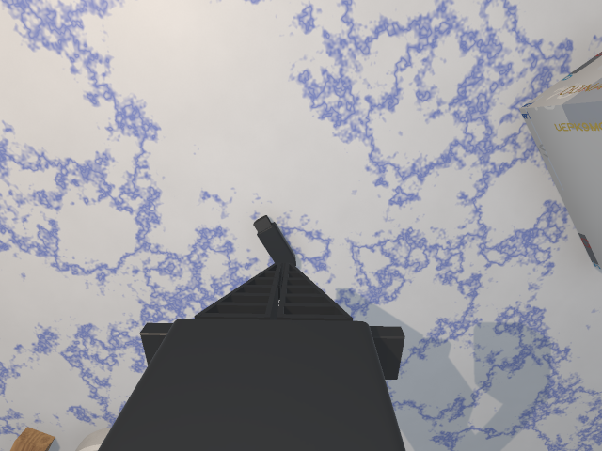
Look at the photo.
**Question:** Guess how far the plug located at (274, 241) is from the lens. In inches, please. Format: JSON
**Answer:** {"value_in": 9.2}

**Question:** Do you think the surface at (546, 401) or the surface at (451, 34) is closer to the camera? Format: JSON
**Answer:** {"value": "surface at (451, 34)"}

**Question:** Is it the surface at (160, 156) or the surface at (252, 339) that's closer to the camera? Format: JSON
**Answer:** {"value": "surface at (252, 339)"}

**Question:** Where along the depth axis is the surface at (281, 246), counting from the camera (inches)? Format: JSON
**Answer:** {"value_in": 9.3}

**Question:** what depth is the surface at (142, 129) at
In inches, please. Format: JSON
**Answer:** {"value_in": 8.6}

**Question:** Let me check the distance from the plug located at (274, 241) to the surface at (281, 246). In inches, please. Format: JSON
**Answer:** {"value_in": 0.3}

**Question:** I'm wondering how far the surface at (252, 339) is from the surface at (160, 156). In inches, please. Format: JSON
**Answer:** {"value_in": 7.2}

